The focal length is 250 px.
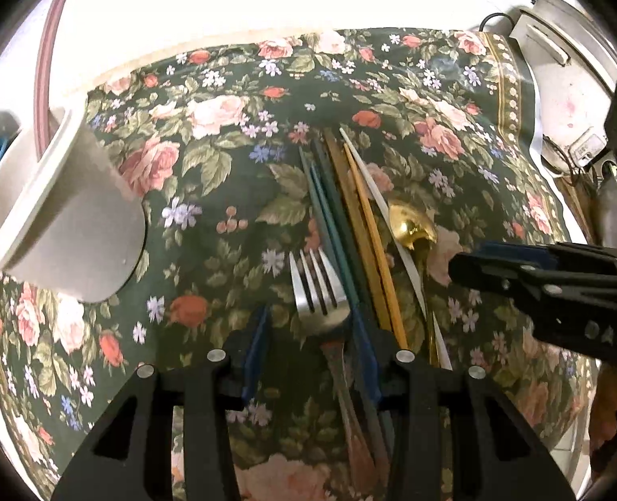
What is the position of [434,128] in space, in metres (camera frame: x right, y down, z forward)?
(0.127, -0.123, 0.203)

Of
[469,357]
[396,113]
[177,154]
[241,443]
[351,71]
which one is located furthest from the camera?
[351,71]

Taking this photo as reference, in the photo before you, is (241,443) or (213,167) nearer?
(241,443)

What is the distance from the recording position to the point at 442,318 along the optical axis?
13.6 cm

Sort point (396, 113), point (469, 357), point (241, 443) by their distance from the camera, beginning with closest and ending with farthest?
point (241, 443) < point (469, 357) < point (396, 113)

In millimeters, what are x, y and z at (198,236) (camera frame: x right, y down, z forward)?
(-66, -8, 137)

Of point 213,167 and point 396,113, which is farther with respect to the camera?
point 396,113

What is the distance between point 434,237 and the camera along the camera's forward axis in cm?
14.6

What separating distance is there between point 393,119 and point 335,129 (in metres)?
0.06

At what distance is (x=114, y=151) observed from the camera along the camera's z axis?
6.02 inches

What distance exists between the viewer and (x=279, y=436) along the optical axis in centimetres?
10.3

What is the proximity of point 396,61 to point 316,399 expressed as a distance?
0.35m

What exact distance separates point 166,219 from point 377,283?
0.445 ft

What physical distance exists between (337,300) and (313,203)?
0.06 metres

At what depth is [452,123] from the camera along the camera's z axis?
8.52 inches

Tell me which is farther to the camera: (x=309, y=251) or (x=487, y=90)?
(x=487, y=90)

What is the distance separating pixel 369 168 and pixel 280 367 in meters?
0.14

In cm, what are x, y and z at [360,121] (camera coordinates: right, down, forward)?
(4.5, -11.2, 19.0)

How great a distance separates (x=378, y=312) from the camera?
0.13 meters

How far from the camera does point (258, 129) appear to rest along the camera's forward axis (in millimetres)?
172

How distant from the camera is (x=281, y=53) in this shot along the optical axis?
0.714ft

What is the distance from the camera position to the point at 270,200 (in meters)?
0.15

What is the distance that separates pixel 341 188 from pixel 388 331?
99mm
